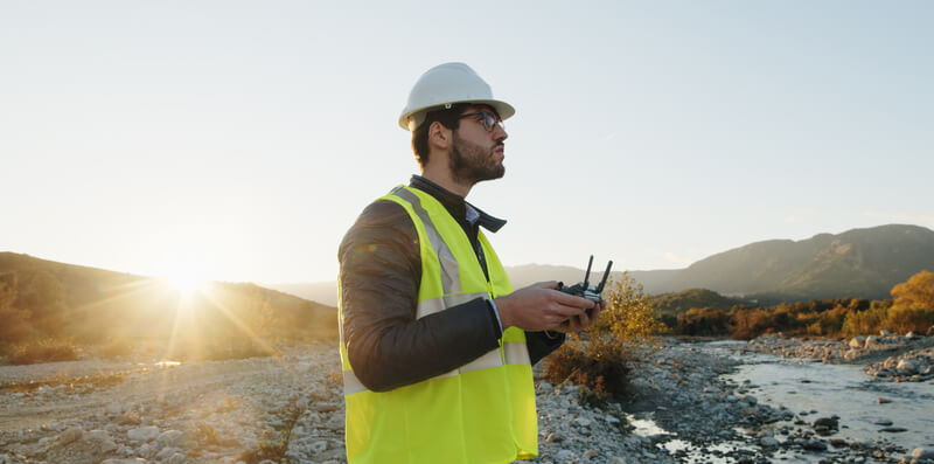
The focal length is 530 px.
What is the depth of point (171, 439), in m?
6.939
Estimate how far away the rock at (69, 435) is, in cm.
677.0
